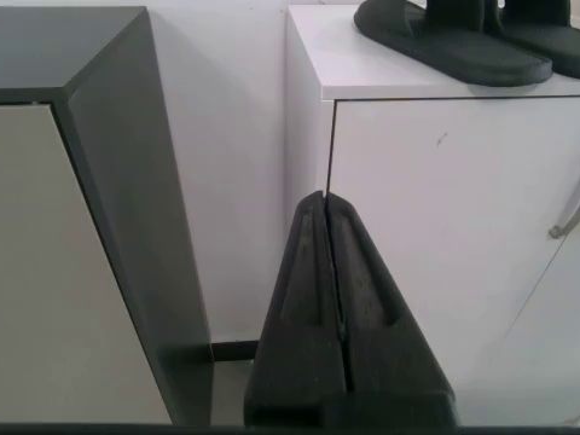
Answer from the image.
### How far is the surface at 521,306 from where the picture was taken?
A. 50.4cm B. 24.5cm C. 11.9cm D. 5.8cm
A. 50.4cm

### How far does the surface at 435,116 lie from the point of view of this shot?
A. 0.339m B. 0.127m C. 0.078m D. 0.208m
A. 0.339m

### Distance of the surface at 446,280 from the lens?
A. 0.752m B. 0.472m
B. 0.472m

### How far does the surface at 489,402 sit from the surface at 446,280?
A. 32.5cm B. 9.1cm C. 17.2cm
A. 32.5cm

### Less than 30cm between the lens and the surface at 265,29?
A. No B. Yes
A. No

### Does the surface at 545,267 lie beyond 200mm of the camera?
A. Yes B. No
A. Yes

